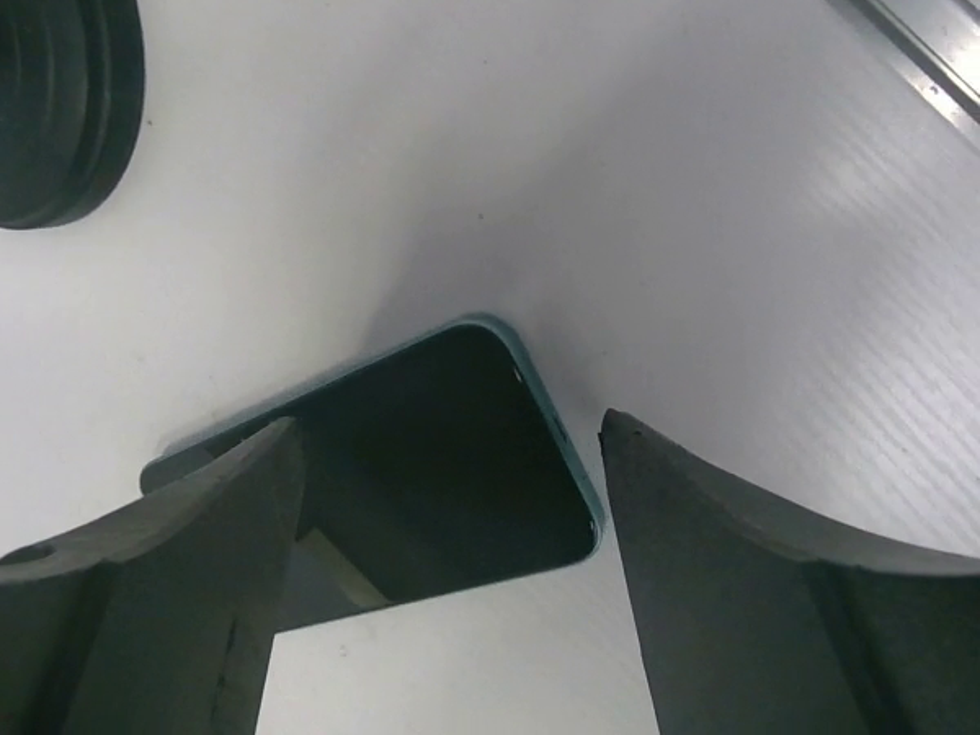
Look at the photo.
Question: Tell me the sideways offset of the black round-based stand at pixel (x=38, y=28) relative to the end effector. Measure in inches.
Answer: 4.5 in to the left

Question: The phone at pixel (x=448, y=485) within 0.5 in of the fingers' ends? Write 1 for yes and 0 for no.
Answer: 0

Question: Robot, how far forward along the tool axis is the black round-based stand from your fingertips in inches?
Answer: 3.8 in

